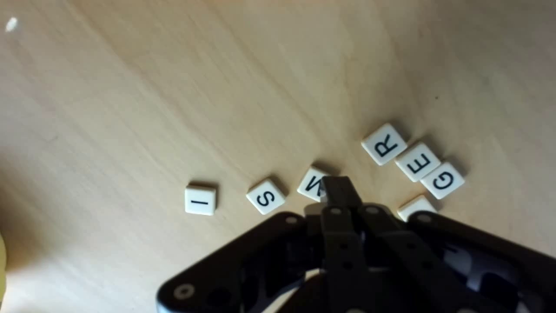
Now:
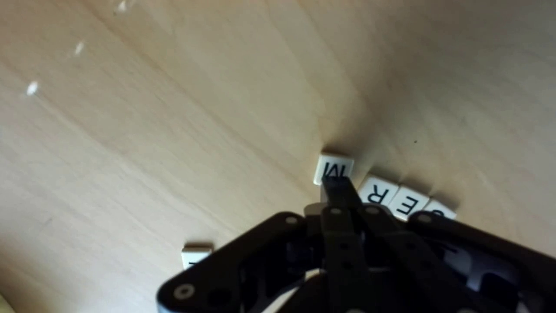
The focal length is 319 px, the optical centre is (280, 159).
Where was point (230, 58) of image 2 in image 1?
out of view
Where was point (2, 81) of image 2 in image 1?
out of view
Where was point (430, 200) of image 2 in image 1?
[442, 162]
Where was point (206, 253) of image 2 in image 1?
[210, 193]
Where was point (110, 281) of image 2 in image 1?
[106, 213]
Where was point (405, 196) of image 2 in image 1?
[419, 153]
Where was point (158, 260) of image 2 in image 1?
[159, 196]
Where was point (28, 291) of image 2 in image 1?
[18, 216]
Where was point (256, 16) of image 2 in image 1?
out of view
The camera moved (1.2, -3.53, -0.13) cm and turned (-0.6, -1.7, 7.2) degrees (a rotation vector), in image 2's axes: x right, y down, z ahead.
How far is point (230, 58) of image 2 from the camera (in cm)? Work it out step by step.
Same point in image 1: out of view, so can't triangulate
Depth ≈ 14.9 cm
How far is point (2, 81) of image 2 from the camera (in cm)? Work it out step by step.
Same point in image 1: out of view, so can't triangulate
Depth ≈ 15.8 cm
